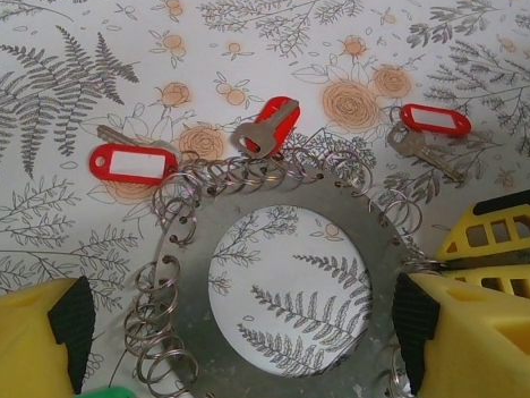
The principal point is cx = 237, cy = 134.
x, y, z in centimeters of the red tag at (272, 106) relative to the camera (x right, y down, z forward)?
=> (2.3, -1.8, 28.5)
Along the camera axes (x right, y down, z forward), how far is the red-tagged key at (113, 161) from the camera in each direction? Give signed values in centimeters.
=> (-6.9, 1.5, 24.8)
